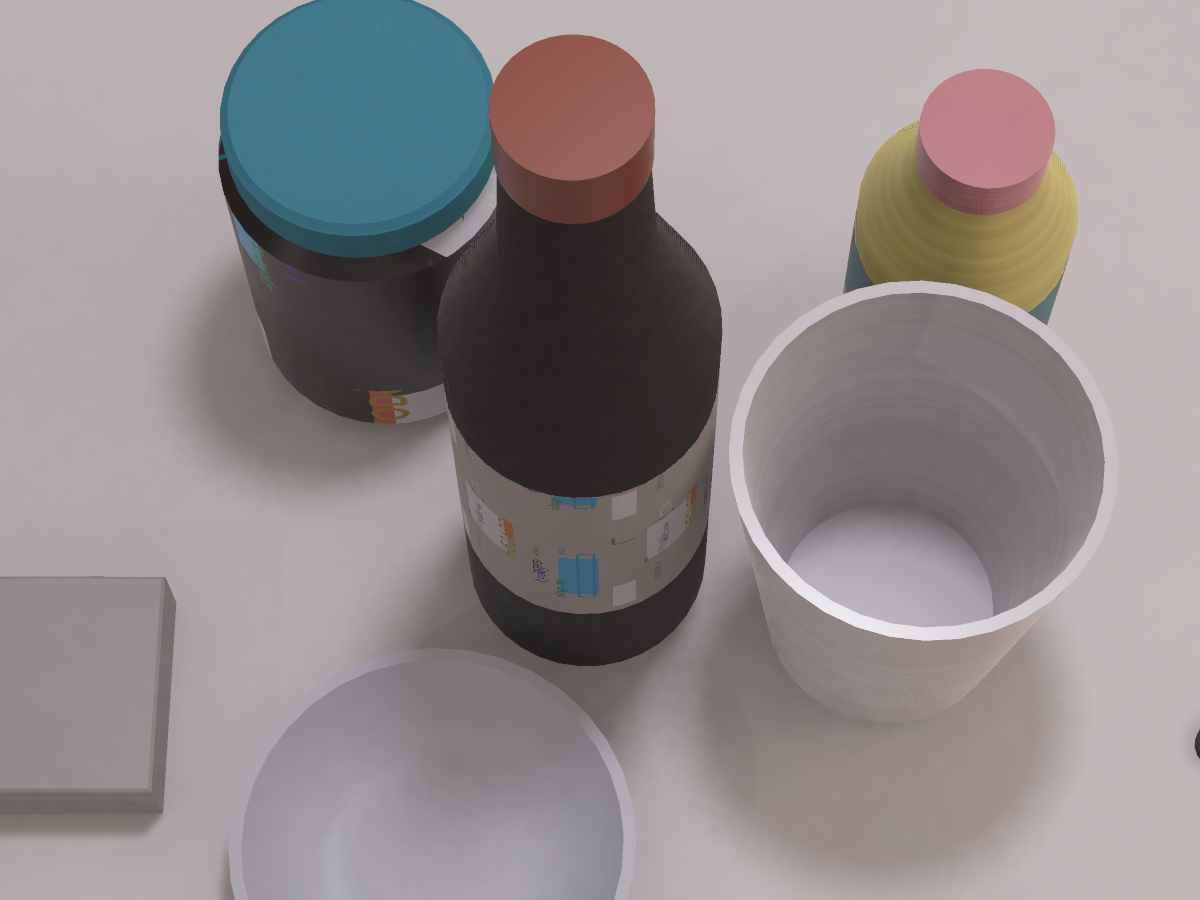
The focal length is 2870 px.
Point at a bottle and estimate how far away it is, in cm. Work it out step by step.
Location: (581, 368)
Edges: (439, 350), (720, 350)
Span in pixels = 720 − 439 = 281 px
Actual span ≈ 5.8 cm
Depth = focal length × actual span ÷ span in pixels = 2870 × 5.8 ÷ 281 = 59.2 cm
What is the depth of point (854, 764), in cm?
70.9
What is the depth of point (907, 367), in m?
0.67
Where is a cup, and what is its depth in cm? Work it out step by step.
Location: (916, 490)
Edges: (768, 627), (1047, 327)
Span in pixels = √((1047 − 768)² + (627 − 327)²) = 410 px
Actual span ≈ 9.9 cm
Depth = focal length × actual span ÷ span in pixels = 2870 × 9.9 ÷ 410 = 69.3 cm
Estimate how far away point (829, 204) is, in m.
0.77
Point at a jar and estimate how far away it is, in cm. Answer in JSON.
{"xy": [357, 194], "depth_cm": 64.8}
